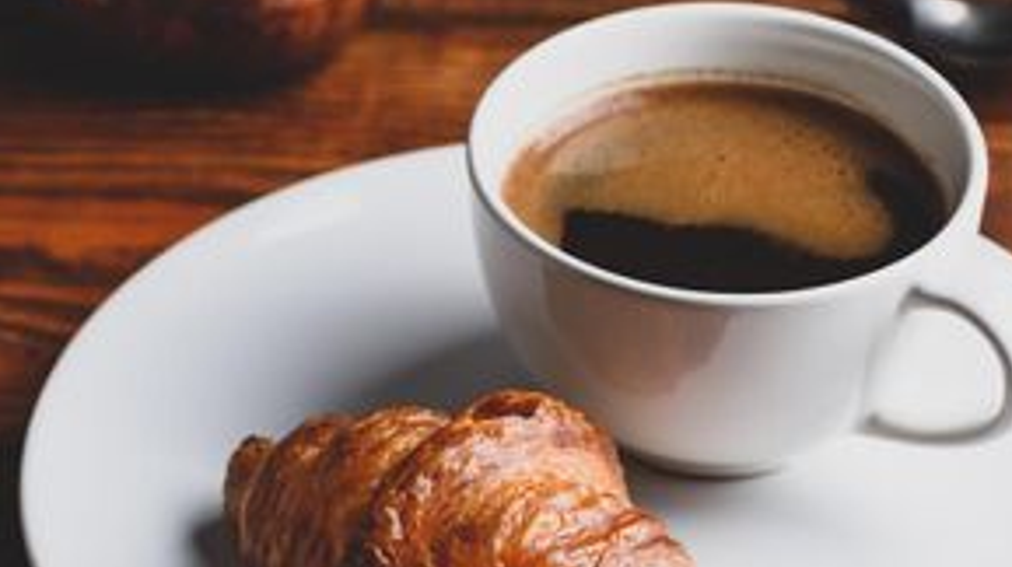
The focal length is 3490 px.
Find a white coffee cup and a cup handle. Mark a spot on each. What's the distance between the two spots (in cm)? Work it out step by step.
White coffee cup: at (733, 341), depth ~ 65.8 cm
Cup handle: at (999, 337), depth ~ 67.2 cm
Gap in the image plane ~ 5.3 cm
Depth gap = 67.2 - 65.8 = 1.4 cm
Straight-line distance = sqrt(gap in the image plane**2 + depth gap**2) = sqrt(5.3**2 + 1.4**2) = 5.5 cm
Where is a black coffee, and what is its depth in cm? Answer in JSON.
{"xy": [726, 187], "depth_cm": 70.6}
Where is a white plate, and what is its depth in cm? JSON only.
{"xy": [800, 558], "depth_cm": 67.4}
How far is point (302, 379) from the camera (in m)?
0.720
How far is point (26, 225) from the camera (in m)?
0.796
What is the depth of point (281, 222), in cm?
75.4
